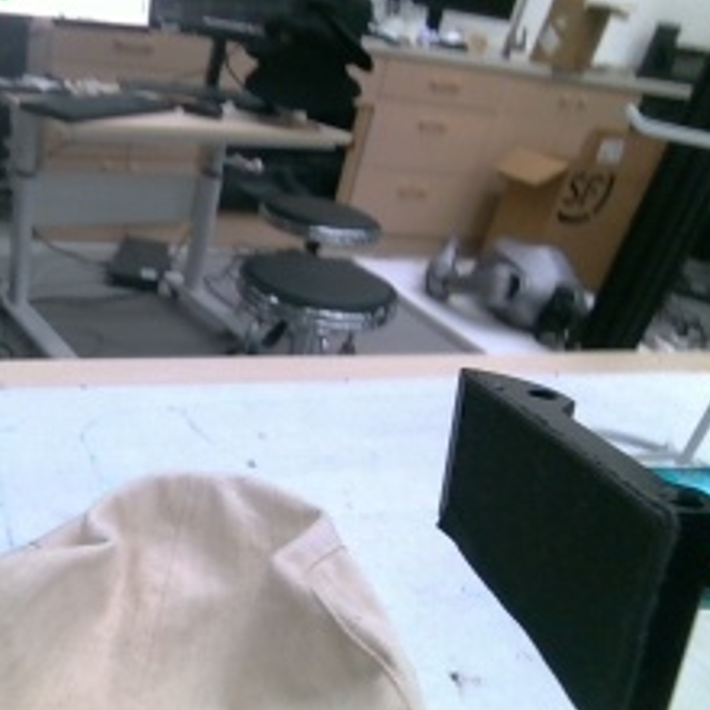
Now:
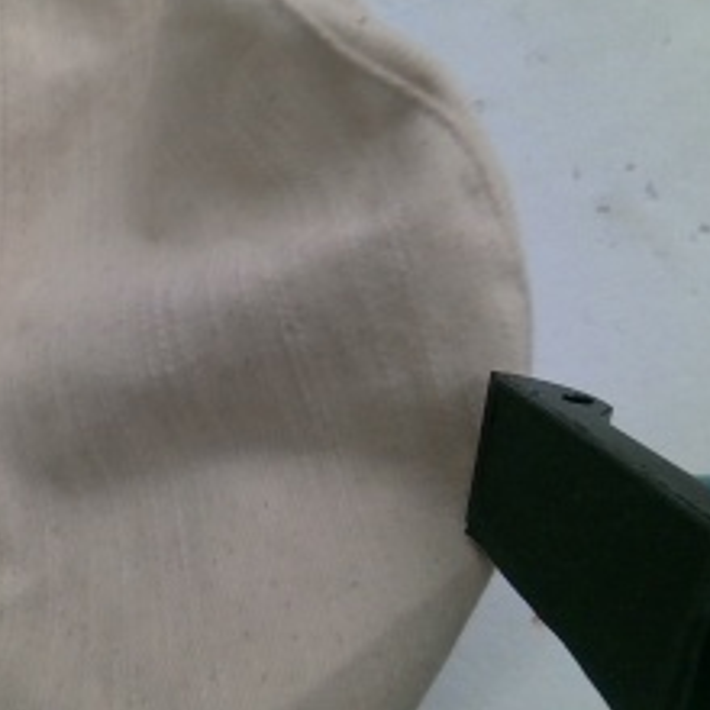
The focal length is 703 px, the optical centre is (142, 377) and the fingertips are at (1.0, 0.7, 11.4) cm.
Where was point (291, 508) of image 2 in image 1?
out of view
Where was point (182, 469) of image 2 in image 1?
out of view
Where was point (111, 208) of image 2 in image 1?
[212, 687]
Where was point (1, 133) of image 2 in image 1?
[155, 624]
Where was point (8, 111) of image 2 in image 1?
[162, 611]
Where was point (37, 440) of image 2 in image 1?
out of view
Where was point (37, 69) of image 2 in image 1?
[184, 590]
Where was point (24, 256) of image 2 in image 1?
[151, 704]
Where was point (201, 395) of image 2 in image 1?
out of view
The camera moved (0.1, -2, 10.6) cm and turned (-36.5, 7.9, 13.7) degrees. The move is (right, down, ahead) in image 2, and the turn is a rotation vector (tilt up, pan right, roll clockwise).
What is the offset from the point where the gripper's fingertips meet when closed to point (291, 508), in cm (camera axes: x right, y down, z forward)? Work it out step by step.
Same point in image 1: out of view, so can't triangulate
Depth ≈ 10.9 cm
Right of the camera = (x - centre x) × depth / focal length = (291 - 142) × 10.9 / 703 = 2.3 cm
Down from the camera = (y - centre y) × depth / focal length = (508 - 377) × 10.9 / 703 = 2.0 cm
From the fingertips = (right, down, depth) - fingertips = (2.3, 2.0, 10.9) - (1.0, 0.7, 11.4) = (1.3, 1.3, -0.5) cm
If I closed now, would that point be between the fingertips? maybe
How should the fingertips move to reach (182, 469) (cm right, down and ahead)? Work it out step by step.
Same point in image 1: out of view, so can't triangulate
Depth ≈ 11.8 cm
Right of the camera = (x - centre x) × depth / focal length = (182 - 142) × 11.8 / 703 = 0.7 cm
Down from the camera = (y - centre y) × depth / focal length = (469 - 377) × 11.8 / 703 = 1.5 cm
From the fingertips = (right, down, depth) - fingertips = (0.7, 1.5, 11.8) - (1.0, 0.7, 11.4) = (-0.3, 0.8, 0.4) cm
If I closed now, would that point be between the fingertips? yes
